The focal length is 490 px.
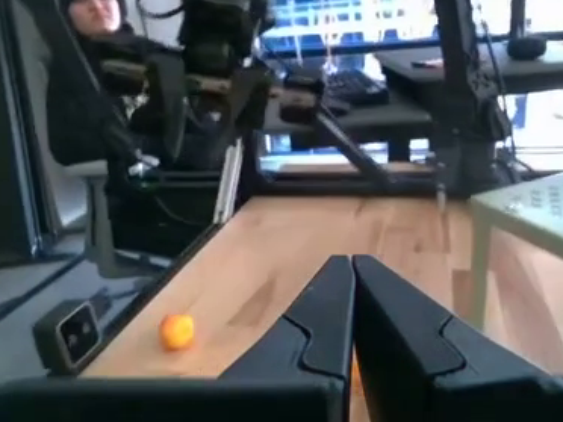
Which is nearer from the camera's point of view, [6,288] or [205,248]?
[205,248]

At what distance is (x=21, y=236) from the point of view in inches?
106.07

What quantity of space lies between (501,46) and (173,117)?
42.03 inches

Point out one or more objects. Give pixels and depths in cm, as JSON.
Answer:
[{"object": "little orange fruit", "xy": [176, 332], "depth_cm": 45.3}]

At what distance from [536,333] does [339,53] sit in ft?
11.78

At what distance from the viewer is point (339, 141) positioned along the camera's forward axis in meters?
0.76

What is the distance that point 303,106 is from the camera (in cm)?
41.0

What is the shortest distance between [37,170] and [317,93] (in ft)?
8.92

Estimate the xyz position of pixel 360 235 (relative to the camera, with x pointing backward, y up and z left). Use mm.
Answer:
(-646, -31, -106)

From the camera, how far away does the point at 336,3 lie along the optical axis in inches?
142.43

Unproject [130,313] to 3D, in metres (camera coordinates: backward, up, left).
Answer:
(-0.524, -0.106, 0.155)

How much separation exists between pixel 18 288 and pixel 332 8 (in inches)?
109.81

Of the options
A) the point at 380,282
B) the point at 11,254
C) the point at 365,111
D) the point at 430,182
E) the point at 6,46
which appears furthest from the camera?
the point at 11,254

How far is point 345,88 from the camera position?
1192 mm

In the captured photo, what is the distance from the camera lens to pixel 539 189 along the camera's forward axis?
323 millimetres

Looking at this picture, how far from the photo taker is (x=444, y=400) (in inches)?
2.12

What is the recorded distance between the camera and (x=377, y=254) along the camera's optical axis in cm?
59.1

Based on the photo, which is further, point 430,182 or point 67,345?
point 430,182
